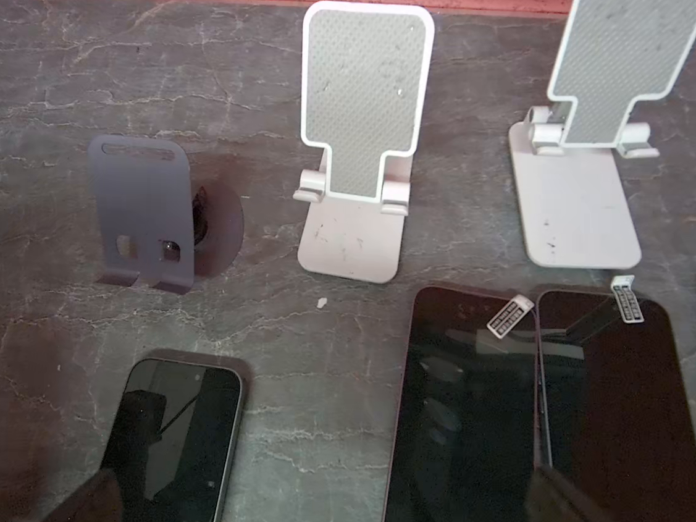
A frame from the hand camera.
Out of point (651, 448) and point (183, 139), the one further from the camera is point (183, 139).
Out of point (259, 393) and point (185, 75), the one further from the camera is point (185, 75).
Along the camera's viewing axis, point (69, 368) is 10 inches out.
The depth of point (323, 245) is 11 inches.
